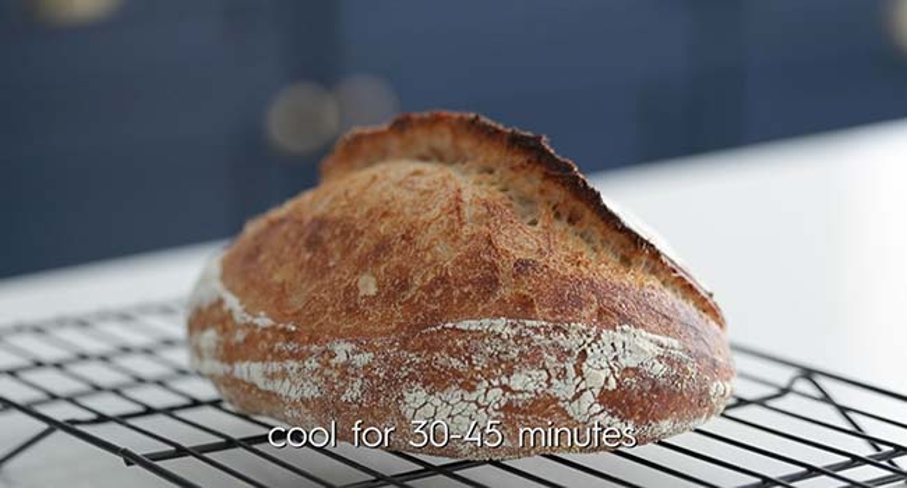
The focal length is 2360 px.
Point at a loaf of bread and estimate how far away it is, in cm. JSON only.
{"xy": [456, 301], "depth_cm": 90.5}
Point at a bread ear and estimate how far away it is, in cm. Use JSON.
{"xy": [519, 184], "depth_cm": 96.5}
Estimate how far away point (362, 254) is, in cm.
94.7
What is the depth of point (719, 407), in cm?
93.7
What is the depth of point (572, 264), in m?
0.927
